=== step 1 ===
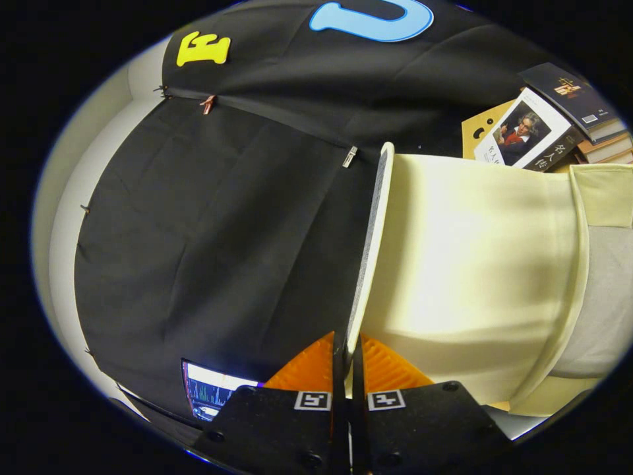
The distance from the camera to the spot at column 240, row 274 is 70.8 cm.
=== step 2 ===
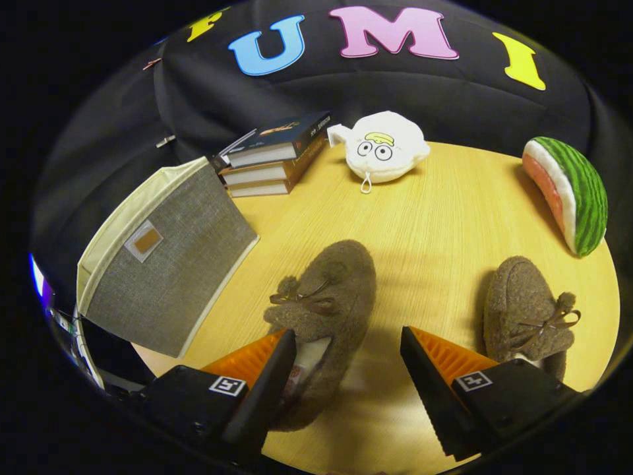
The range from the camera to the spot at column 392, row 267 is 24.9 cm.
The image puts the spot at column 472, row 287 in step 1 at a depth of 13.9 cm.
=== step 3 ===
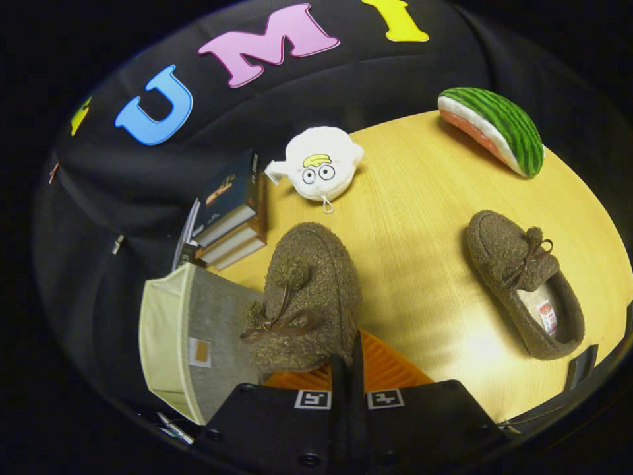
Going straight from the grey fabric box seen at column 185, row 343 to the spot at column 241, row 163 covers 46.7 cm.
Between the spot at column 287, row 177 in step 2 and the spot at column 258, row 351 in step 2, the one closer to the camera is the spot at column 258, row 351 in step 2.
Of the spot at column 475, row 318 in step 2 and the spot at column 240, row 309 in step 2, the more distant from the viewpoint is the spot at column 240, row 309 in step 2.
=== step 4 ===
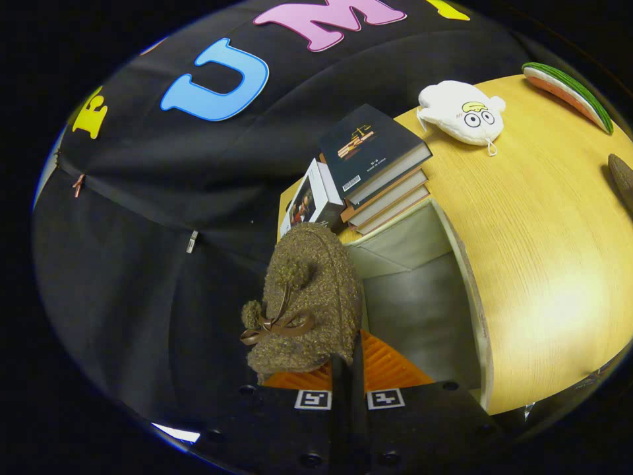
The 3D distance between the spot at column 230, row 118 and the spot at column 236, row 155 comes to 16.4 cm.
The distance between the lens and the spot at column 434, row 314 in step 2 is 18.7 cm.
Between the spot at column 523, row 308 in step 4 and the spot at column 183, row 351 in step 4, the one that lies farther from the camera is the spot at column 183, row 351 in step 4.
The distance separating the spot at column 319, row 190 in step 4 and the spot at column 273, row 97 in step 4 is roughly 42.9 cm.
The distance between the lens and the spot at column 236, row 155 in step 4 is 68.6 cm.
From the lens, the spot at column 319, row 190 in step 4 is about 40.4 cm away.
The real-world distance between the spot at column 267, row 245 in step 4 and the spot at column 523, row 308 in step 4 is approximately 104.2 cm.
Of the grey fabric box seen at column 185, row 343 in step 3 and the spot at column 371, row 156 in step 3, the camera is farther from the spot at column 371, row 156 in step 3.
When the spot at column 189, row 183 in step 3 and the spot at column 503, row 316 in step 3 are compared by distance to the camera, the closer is the spot at column 503, row 316 in step 3.
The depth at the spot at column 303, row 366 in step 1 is 9.3 cm.
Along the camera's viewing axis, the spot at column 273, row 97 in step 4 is 51.7 cm out.
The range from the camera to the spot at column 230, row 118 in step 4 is 56.3 cm.
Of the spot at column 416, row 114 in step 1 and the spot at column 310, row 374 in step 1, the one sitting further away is the spot at column 416, row 114 in step 1.
